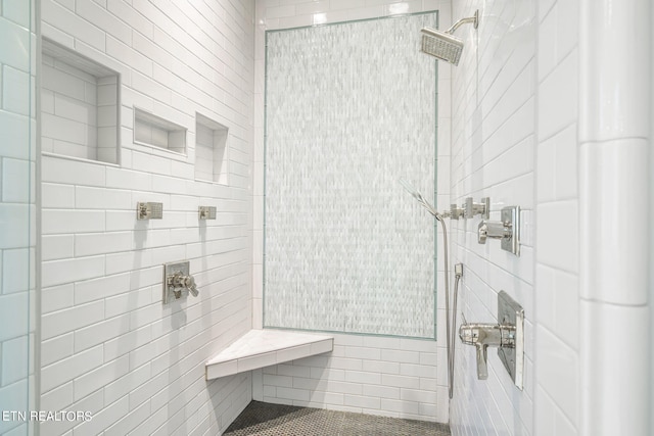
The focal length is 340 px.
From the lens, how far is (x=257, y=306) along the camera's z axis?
2.44m

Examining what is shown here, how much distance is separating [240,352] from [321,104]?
5.50 feet

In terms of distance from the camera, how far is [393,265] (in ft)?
7.38

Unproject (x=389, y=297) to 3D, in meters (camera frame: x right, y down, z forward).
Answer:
(0.42, 0.53, 2.26)

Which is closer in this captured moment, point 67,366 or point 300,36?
point 67,366

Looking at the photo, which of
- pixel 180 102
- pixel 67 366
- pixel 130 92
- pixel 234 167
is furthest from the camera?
pixel 234 167

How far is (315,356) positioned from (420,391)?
72cm

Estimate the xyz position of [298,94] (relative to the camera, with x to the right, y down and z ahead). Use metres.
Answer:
(-0.19, -0.86, 2.36)

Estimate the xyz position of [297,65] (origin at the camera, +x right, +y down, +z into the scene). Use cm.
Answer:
(-20, -106, 237)

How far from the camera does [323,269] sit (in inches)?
92.0

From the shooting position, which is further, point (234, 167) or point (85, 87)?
point (234, 167)

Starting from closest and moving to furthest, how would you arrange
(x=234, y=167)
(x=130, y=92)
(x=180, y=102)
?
(x=130, y=92) → (x=180, y=102) → (x=234, y=167)

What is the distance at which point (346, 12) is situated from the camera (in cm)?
229

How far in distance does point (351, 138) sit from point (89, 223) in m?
1.60

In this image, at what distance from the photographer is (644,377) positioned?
36cm

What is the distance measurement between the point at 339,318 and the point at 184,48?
1822 millimetres

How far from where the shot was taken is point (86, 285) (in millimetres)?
1150

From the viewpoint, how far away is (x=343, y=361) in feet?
7.57

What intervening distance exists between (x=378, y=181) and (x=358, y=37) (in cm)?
97

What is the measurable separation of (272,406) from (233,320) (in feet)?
2.31

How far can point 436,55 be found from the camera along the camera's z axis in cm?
143

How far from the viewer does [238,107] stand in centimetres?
222
